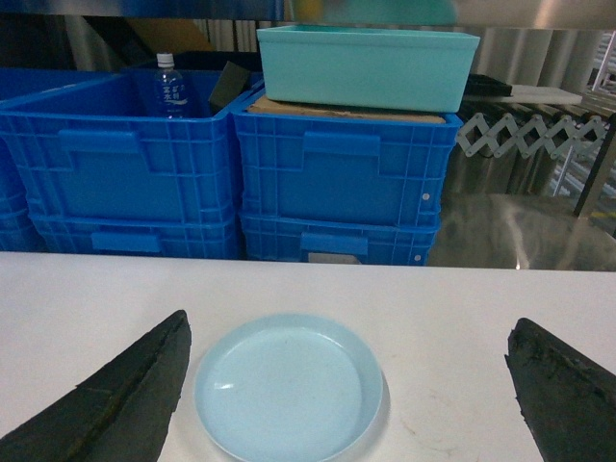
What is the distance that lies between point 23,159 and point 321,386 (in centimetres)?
51.2

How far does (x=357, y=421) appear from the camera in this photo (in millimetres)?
355

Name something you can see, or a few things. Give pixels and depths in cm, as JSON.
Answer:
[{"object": "blue tray", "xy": [290, 397], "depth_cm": 37.5}, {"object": "teal bin", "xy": [366, 65], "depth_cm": 54.7}]

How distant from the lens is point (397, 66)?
541mm

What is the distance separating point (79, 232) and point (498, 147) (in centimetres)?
118.3

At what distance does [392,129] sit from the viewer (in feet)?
1.69

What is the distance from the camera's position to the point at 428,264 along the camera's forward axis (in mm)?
971

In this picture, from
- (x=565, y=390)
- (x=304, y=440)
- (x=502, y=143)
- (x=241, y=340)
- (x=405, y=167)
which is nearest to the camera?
(x=565, y=390)

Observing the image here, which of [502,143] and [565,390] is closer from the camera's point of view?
[565,390]

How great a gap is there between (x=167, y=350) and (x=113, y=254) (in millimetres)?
592

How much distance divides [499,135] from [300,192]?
959mm

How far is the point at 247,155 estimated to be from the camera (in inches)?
21.79

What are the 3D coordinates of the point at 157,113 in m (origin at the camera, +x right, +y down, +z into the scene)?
(-0.358, -0.292, 0.881)

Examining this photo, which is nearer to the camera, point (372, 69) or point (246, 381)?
point (246, 381)

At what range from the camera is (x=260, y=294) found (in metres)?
0.52

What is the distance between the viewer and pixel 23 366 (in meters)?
0.41

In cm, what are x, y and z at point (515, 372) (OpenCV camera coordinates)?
(5.1, 3.3, 9.7)

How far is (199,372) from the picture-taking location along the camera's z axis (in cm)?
38.9
